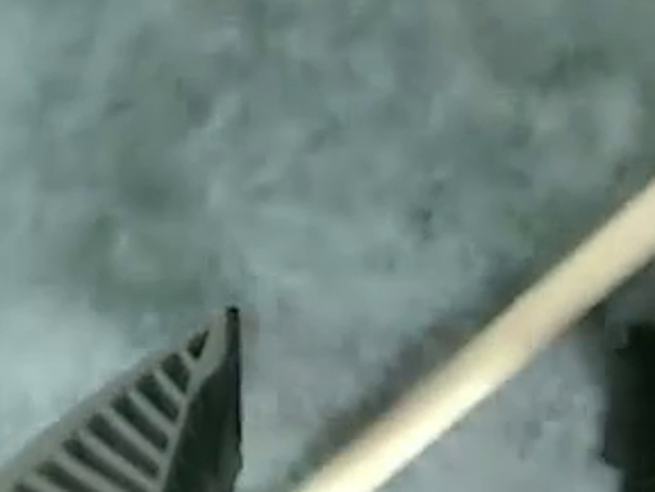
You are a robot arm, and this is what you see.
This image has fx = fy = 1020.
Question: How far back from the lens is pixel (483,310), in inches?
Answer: 5.6 inches

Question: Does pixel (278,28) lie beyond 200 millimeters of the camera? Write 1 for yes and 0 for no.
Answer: 0

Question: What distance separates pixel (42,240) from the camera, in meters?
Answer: 0.143 meters

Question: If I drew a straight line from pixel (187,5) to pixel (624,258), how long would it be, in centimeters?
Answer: 6.5 centimeters

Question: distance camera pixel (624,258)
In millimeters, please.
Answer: 134 millimeters

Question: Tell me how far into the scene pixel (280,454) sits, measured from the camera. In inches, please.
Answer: 6.1 inches

